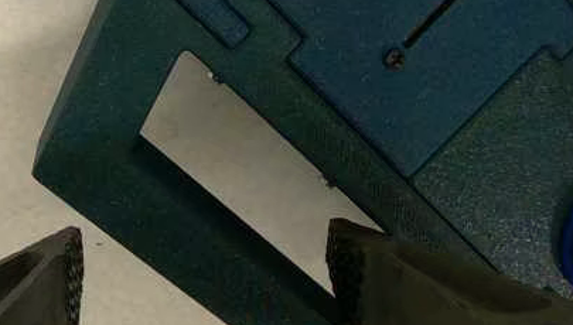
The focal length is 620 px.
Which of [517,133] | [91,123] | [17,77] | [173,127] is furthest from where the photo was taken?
[173,127]

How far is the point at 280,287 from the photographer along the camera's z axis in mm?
131

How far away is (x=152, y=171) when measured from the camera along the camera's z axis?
0.379 feet

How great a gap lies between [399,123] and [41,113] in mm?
110

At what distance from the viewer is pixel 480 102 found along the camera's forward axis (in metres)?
0.131

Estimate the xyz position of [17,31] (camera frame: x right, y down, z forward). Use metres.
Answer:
(-0.078, -0.038, 0.168)

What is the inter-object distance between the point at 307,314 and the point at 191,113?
0.270 ft

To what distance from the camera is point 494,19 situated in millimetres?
125

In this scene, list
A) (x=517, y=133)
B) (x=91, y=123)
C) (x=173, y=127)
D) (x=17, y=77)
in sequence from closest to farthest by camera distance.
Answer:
(x=91, y=123) → (x=517, y=133) → (x=17, y=77) → (x=173, y=127)

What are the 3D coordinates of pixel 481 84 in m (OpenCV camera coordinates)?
(0.037, -0.016, 0.129)

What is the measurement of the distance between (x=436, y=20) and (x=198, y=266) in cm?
6.6

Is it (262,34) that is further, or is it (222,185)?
(222,185)

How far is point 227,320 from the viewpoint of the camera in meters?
0.130

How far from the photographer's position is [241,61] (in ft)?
0.369

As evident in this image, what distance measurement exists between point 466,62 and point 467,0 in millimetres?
12

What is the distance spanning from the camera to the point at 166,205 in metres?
0.117

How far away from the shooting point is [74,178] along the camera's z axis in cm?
10.9

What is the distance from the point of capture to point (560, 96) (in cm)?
13.6

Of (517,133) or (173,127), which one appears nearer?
(517,133)

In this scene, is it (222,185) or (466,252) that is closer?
(466,252)

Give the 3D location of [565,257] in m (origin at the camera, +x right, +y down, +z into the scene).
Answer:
(0.059, 0.021, 0.149)

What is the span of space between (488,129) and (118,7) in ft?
0.255

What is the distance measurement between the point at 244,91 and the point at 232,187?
0.316 ft
